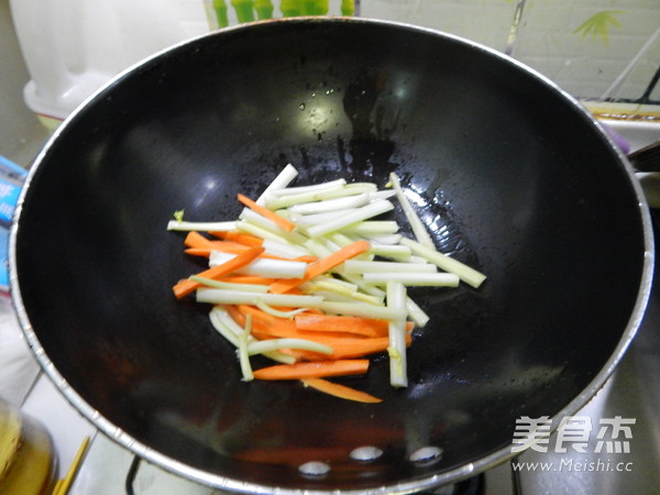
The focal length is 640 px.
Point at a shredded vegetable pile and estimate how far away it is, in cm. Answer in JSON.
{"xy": [317, 281], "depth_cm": 32.8}
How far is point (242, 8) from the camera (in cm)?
40.5
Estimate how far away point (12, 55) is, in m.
0.44
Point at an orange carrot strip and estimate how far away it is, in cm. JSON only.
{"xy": [344, 348], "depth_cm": 30.5}
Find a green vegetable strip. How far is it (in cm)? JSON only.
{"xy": [397, 337], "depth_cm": 30.5}
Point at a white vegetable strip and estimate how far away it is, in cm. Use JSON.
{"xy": [255, 297], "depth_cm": 31.8}
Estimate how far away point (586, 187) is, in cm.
29.8
